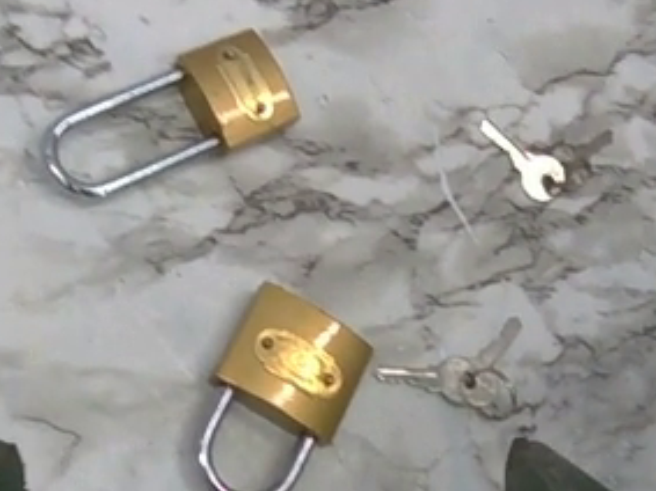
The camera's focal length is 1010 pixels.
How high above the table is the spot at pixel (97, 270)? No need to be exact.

around 0.00 m

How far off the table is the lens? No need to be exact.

around 0.25 m

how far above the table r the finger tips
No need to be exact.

around 0.11 m

